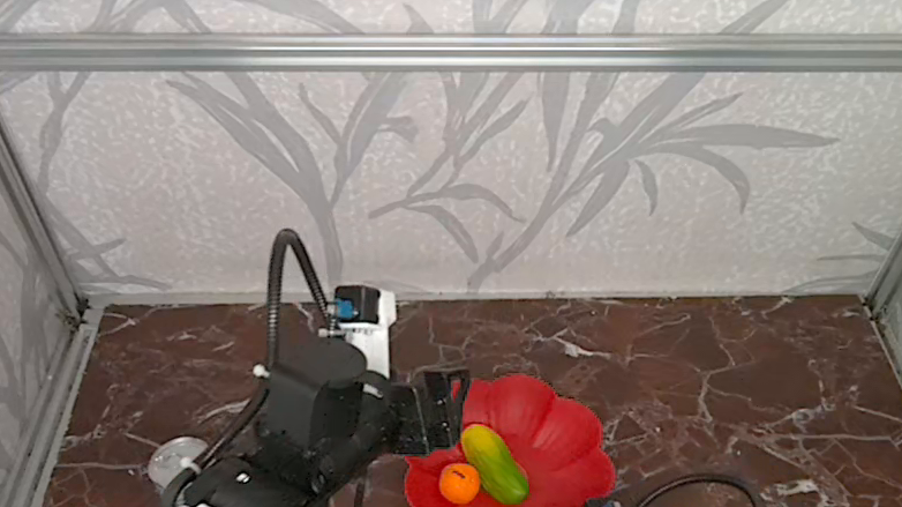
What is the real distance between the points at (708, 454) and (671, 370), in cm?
14.4
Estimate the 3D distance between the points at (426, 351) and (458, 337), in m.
0.051
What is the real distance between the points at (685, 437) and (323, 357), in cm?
62.8
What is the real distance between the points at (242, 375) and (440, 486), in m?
0.335
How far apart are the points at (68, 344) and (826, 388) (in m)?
1.075
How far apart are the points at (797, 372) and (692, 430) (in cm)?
19.3
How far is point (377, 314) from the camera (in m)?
0.709
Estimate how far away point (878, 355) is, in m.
1.188
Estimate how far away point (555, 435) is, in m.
1.077
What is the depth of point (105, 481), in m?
1.052
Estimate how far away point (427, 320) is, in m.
1.222
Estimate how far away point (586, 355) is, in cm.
117.3
